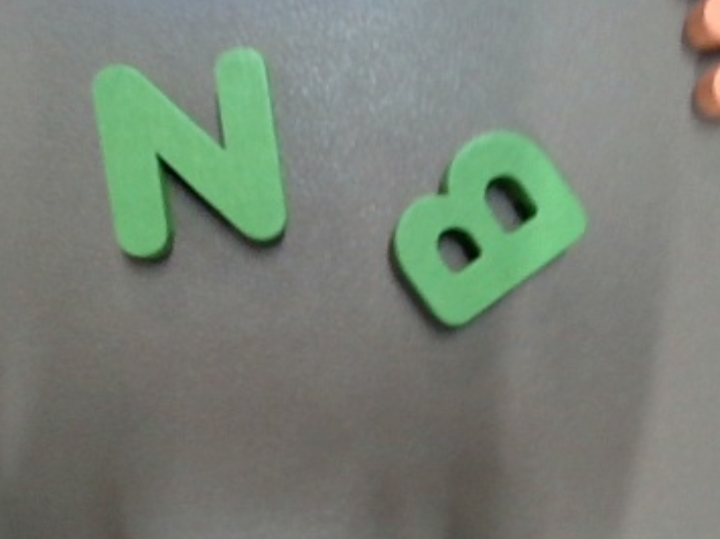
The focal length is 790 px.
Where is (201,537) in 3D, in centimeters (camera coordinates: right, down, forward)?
(-3.0, 5.0, 14.2)

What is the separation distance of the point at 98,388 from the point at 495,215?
0.257 feet

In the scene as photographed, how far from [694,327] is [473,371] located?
0.139 feet

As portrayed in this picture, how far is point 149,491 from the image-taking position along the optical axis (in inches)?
5.57

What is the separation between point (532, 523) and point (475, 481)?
0.014m

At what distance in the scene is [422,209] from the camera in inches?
5.39

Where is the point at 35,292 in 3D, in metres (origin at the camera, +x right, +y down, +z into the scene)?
(-0.058, 0.004, 0.139)

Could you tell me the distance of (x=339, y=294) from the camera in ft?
0.469

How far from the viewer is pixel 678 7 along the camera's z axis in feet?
0.478

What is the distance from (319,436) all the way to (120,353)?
39 millimetres

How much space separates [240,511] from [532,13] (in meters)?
0.104

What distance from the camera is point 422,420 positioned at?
0.145 meters

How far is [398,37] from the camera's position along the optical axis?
0.143 m

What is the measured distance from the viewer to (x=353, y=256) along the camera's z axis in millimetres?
143

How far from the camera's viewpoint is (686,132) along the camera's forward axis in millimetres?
146

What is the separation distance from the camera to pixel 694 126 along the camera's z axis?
14.7cm

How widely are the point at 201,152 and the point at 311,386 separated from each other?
45 millimetres

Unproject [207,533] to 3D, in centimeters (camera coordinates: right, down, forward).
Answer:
(-2.9, 5.0, 14.3)
